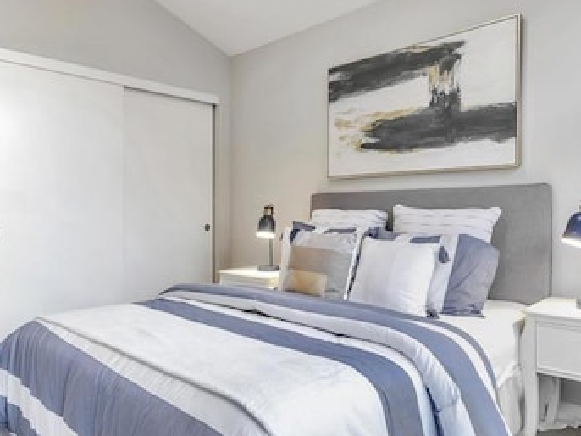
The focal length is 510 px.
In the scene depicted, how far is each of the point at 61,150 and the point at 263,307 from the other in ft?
6.99

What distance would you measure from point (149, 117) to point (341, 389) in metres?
3.13

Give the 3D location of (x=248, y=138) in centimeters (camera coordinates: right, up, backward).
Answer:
(-35, 66, -427)

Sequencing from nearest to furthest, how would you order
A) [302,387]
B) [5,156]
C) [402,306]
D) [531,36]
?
[302,387]
[402,306]
[531,36]
[5,156]

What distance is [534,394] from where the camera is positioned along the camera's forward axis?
2229 mm

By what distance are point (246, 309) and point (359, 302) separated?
52 centimetres

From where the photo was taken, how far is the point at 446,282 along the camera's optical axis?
2374mm

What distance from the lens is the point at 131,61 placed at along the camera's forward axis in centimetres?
380

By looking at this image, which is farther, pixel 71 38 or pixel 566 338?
pixel 71 38

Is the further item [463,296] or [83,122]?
[83,122]

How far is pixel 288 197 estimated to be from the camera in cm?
394

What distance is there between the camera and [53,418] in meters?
1.71

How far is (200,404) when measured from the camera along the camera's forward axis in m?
1.26

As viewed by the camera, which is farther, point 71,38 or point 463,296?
point 71,38

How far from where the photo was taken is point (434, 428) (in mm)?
1504

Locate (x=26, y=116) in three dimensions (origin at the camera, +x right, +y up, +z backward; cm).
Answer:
(-170, 65, -327)

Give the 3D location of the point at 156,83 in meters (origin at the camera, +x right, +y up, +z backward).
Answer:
(-1.03, 1.03, -3.94)

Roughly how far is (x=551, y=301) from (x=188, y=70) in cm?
312

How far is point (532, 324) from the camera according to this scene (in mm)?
2185

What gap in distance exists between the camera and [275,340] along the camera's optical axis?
1685 mm

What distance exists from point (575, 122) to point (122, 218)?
9.65ft

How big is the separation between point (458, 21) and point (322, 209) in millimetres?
1405

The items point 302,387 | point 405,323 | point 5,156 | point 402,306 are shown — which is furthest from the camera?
point 5,156
